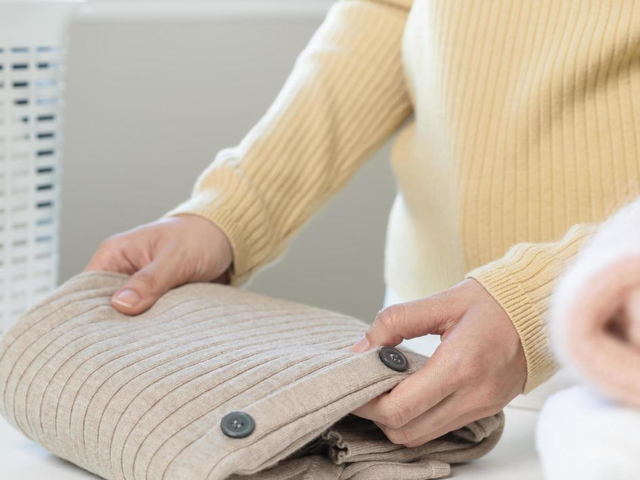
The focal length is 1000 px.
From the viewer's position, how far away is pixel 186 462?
50cm

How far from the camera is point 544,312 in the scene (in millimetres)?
569

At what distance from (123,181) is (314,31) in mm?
328

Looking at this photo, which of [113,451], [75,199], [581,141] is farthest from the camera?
[75,199]

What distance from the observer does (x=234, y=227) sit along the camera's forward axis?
768 millimetres

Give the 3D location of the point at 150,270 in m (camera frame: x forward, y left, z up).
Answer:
(0.69, 0.12, -0.02)

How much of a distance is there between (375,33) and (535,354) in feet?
1.32

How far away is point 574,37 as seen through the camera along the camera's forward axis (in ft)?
2.33

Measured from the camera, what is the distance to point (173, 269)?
2.31 ft

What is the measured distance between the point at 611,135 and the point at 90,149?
78cm

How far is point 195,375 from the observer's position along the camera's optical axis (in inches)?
21.7

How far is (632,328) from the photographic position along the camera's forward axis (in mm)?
316

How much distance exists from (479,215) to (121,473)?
13.8 inches

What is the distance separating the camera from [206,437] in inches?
19.6

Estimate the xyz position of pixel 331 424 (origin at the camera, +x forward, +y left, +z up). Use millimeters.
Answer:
(518, -6, -96)

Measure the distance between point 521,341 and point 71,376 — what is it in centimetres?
26

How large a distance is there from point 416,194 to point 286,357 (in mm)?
312

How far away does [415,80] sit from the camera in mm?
836

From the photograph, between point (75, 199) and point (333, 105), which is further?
point (75, 199)

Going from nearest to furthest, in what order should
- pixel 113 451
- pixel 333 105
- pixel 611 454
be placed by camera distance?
pixel 611 454, pixel 113 451, pixel 333 105

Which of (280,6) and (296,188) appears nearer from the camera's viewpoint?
(296,188)

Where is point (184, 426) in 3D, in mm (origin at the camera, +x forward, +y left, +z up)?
(514, 70, -96)

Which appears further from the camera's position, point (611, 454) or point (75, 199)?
point (75, 199)
